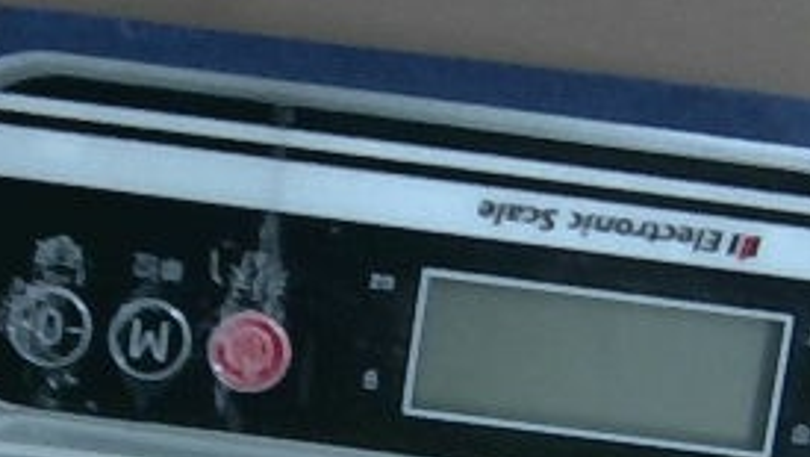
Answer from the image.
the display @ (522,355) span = 2.1 inches.
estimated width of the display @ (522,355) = 0.8 inches.
